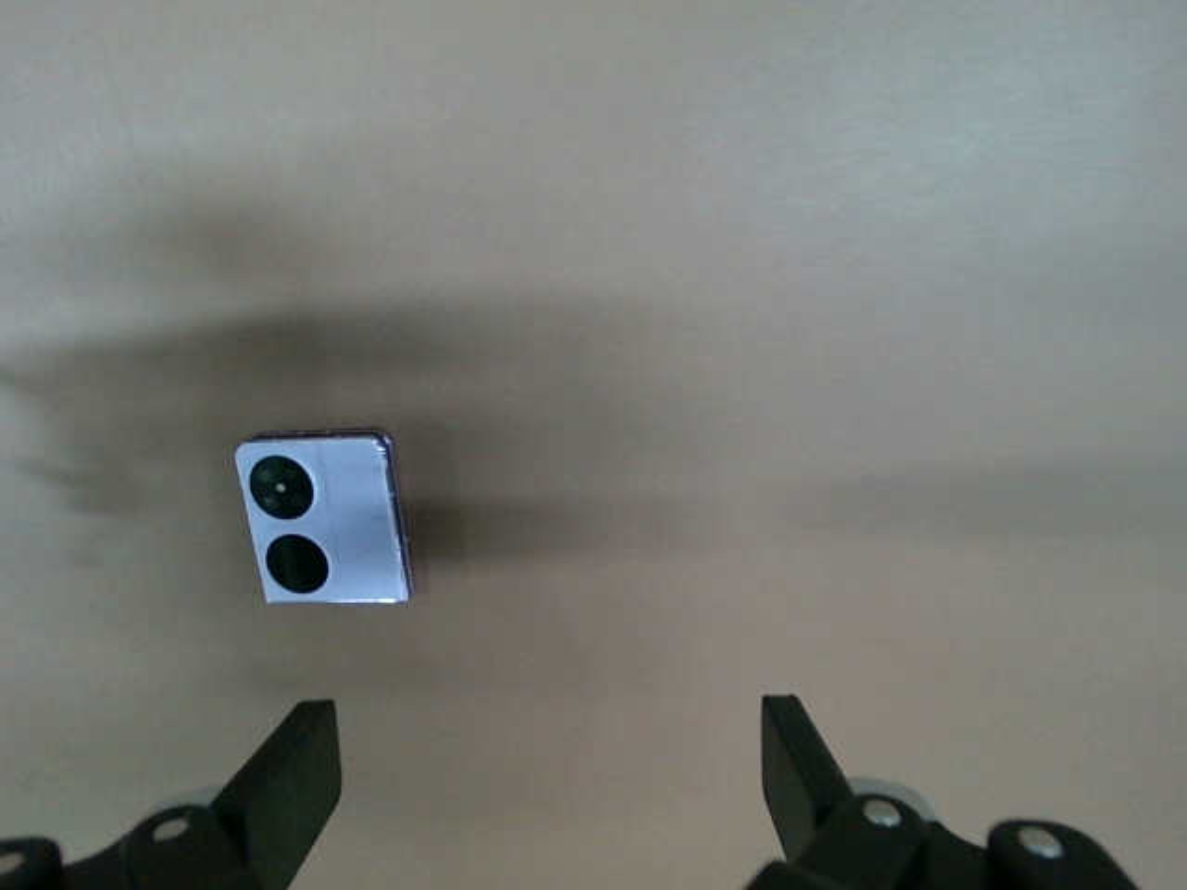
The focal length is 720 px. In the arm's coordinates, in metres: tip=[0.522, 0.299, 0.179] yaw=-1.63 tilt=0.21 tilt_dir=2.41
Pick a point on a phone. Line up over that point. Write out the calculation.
Phone: pixel (319, 486)
Where the gripper would land: (620, 473)
Error right in the picture ≈ -0.138 m
Error up in the picture ≈ -0.004 m
Picture right, in the arm's axes = (cos(yaw), sin(yaw)) = (cos(-1.63), sin(-1.63)) = (-0.059, -0.998)
Picture up, in the arm's axes = (-sin(yaw), cos(yaw)) = (0.998, -0.059)
Move = error right × picture right + error up × picture up = -0.138 × (-0.059, -0.998) + (-0.004) × (0.998, -0.059) = (0.004, 0.138) m
New position = tip + move = (0.522, 0.299) + (0.004, 0.138) = (0.526, 0.437) m
Distance to move = √(0.004² + 0.138²) = 0.138 m
Lined up to begin with (within 0.02 m)? 0.138 ≥ 0.02, so no
